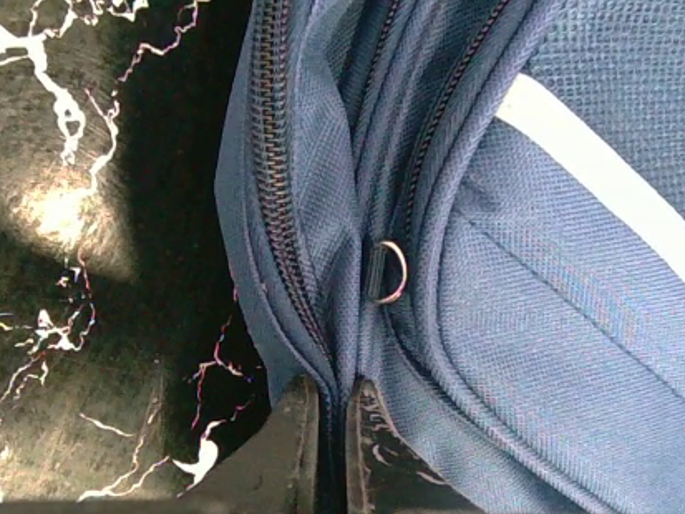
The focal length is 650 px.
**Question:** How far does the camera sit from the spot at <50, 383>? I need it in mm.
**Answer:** 156 mm.

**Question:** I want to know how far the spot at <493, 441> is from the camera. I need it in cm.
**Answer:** 15.6 cm.

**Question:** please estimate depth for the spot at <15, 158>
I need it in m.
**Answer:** 0.144 m.

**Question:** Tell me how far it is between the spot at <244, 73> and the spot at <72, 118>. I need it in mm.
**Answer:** 45 mm.

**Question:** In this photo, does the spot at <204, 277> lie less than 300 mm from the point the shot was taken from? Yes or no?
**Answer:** Yes.

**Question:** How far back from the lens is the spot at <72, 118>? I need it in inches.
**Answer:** 5.9 in.

